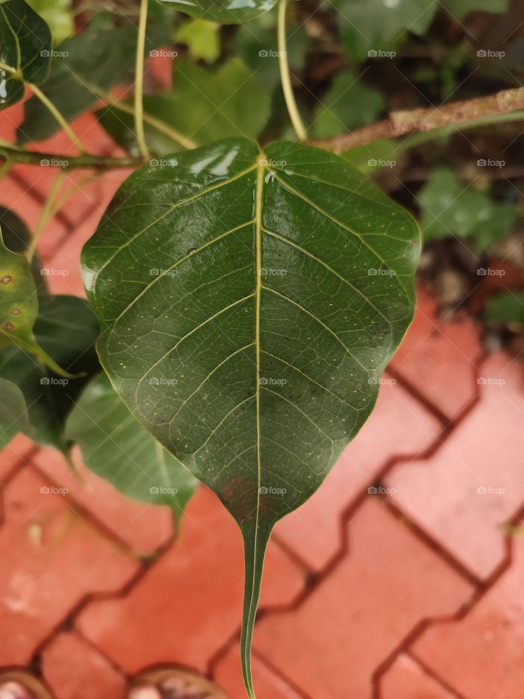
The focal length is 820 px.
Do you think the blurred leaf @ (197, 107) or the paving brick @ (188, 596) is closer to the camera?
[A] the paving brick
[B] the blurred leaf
B
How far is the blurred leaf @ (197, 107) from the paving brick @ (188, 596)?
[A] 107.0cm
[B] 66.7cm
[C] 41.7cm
C
